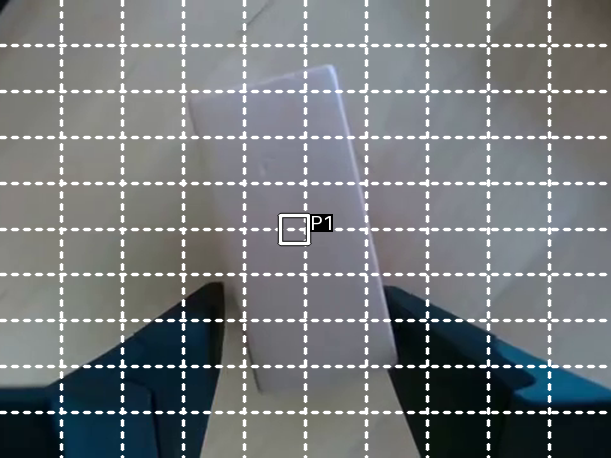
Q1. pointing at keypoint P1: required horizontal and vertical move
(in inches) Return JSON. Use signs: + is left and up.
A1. {"left_in": 0.2, "up_in": 1.1}

